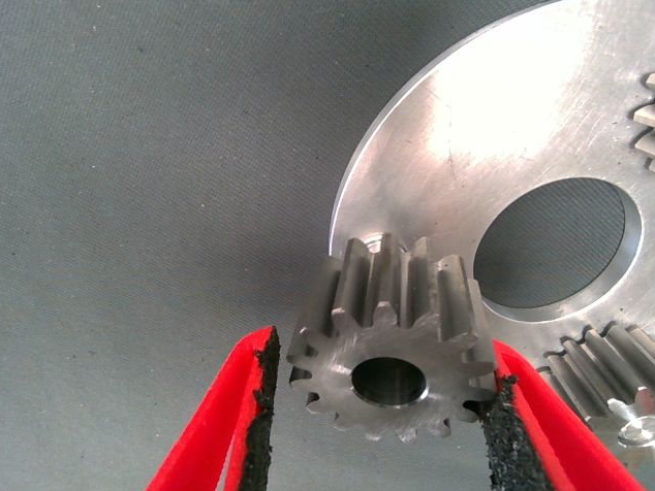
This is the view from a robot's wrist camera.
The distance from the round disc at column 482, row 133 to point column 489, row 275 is 4.7 centimetres.
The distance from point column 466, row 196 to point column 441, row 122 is 2.2 centimetres.
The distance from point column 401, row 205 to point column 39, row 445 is 18.0 centimetres.
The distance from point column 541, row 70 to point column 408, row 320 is 6.7 centimetres.
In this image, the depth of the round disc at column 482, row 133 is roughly 9.9 centimetres.
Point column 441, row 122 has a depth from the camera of 9.8 centimetres.
